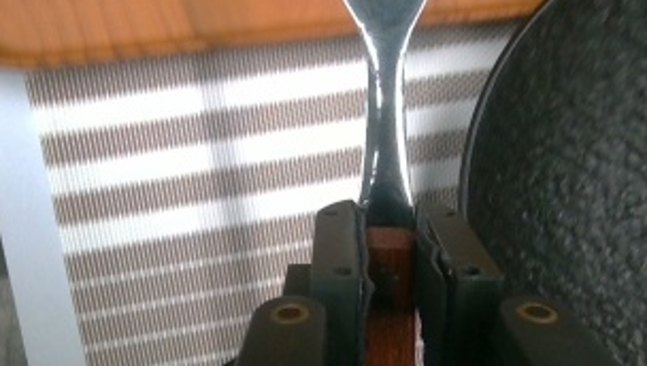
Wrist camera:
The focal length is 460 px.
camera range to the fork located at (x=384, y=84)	9.5 centimetres
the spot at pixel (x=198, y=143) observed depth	18.2 centimetres
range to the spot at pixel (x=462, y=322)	7.4 centimetres
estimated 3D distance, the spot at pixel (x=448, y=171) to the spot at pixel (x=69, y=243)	15.2 centimetres
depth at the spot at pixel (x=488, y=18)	18.1 centimetres
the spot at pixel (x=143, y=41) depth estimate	17.6 centimetres
